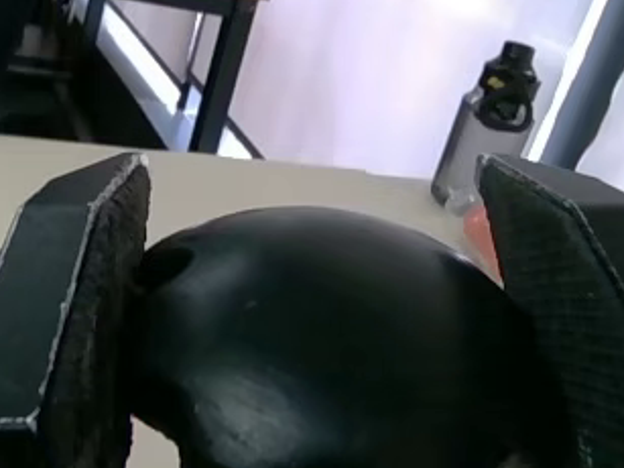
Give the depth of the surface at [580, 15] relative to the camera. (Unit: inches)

43.9 in.

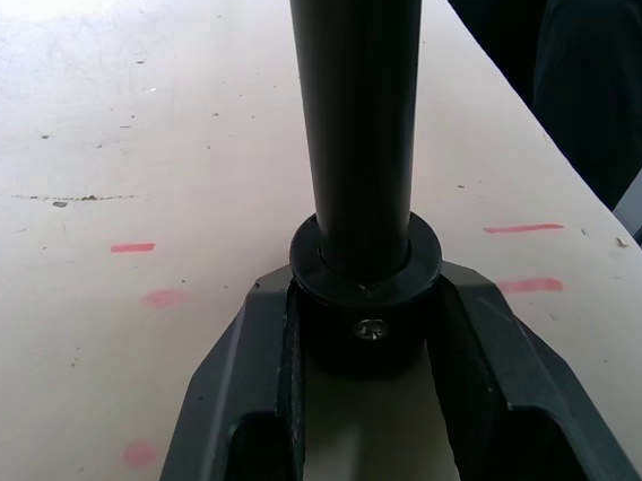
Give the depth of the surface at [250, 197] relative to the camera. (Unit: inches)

5.4 in.

